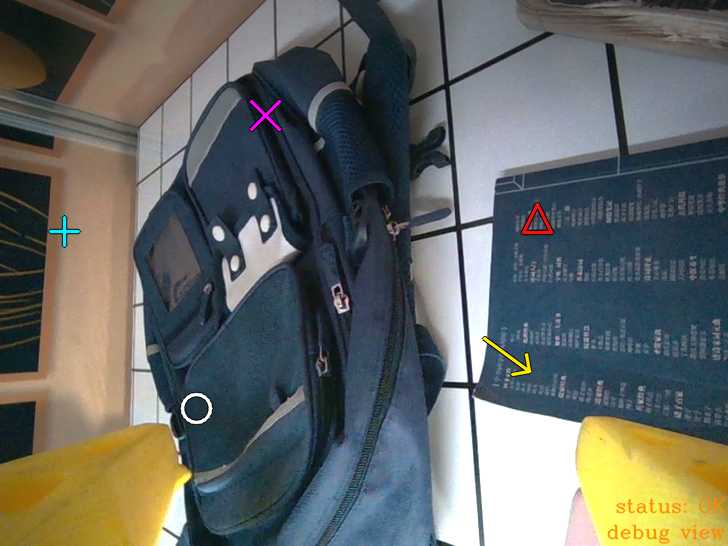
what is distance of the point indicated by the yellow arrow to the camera The camera sees the point indicated by the yellow arrow at a depth of 9.1 inches.
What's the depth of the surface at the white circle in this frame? The surface at the white circle sits 16.5 inches from the camera.
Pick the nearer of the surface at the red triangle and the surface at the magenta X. Of the surface at the red triangle and the surface at the magenta X, nearest the camera position is the surface at the red triangle.
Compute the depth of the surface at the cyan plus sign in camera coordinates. The distance from the camera to the surface at the cyan plus sign is 28.1 inches.
